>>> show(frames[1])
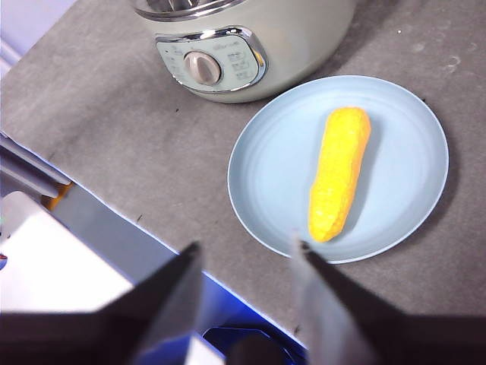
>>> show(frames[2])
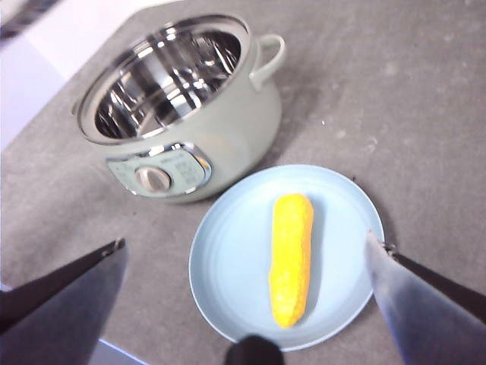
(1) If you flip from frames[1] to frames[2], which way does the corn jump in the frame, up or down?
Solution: down
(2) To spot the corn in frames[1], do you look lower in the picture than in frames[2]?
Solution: no
